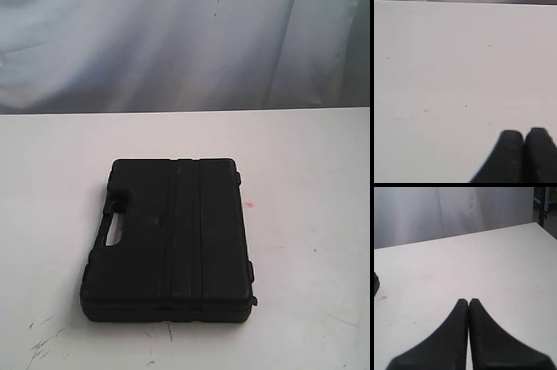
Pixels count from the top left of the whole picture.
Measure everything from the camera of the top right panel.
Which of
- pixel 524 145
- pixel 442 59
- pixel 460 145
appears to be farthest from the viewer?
pixel 442 59

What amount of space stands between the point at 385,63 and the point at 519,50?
0.572 ft

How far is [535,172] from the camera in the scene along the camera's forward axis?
90 mm

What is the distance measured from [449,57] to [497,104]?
4.87 inches

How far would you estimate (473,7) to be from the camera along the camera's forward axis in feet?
2.20

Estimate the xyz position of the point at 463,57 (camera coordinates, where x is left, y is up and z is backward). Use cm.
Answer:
(0.2, 4.5, -54.1)

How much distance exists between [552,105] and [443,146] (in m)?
0.13

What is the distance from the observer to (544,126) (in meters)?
0.42

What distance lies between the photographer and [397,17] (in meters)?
0.66

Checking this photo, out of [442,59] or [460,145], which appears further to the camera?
[442,59]

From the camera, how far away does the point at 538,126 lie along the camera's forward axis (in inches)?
16.39

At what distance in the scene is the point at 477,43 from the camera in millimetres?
568

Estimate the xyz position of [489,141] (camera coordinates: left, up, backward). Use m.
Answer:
(-0.024, -0.049, -0.405)

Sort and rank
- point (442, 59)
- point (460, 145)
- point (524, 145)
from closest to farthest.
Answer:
point (524, 145)
point (460, 145)
point (442, 59)

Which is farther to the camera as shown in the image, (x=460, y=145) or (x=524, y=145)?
(x=460, y=145)

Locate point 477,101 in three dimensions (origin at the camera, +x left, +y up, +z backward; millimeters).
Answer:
(-14, -11, -459)

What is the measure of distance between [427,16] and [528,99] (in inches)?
10.60

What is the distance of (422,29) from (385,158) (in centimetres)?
26.4

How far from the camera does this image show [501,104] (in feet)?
1.48

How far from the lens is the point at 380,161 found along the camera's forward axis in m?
0.40

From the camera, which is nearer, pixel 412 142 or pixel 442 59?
pixel 412 142

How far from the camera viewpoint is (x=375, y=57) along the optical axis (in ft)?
1.82

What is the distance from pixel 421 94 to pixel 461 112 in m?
0.06
